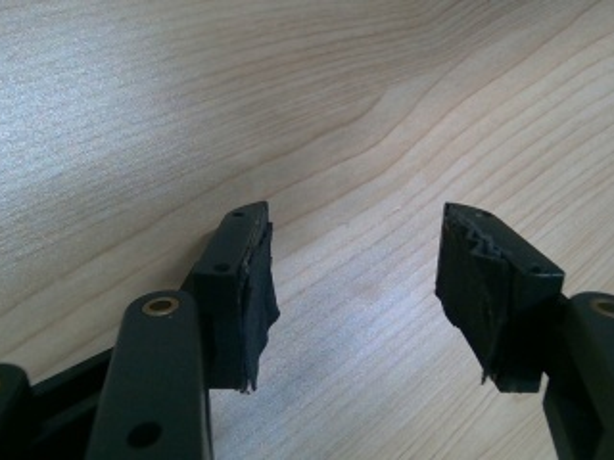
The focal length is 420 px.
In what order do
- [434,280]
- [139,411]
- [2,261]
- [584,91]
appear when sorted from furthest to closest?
[584,91] → [434,280] → [2,261] → [139,411]

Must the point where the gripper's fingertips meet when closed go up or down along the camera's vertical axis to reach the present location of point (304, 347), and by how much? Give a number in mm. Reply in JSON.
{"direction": "down", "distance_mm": 33}

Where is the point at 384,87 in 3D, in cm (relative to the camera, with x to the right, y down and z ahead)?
(2.5, -4.5, 13.2)

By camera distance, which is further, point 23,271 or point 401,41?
point 401,41

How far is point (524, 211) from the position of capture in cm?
16.3

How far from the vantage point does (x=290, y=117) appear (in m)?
0.12

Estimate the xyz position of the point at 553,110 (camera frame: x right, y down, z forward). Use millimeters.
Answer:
(101, -49, 168)

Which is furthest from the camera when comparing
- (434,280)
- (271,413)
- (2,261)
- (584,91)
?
(584,91)

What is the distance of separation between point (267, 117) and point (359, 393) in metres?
0.09

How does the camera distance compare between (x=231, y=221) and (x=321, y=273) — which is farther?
(x=321, y=273)

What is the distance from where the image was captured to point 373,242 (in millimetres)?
132

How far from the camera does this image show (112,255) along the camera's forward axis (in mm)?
100

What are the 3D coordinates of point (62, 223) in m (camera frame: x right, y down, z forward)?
(-0.055, -0.002, 0.095)

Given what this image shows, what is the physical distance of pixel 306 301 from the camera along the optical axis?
12.3 centimetres

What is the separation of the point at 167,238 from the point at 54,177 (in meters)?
0.03

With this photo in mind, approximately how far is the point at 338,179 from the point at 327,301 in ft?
0.12

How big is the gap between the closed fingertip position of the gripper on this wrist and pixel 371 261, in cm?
2.4

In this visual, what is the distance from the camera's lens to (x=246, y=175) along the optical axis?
11.4 cm

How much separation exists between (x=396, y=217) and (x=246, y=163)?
5.2 cm

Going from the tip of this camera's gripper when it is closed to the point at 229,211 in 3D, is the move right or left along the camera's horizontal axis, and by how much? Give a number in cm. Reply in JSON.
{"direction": "left", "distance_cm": 3.2}

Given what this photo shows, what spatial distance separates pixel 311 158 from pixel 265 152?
0.01 metres

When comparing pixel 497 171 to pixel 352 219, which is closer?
pixel 352 219

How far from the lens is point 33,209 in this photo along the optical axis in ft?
0.30

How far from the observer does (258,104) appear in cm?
11.4

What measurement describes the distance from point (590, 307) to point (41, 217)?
0.11m

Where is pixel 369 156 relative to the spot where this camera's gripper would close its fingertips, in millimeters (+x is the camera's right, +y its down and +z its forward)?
(8, -25, 19)

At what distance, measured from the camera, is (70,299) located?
0.10 m
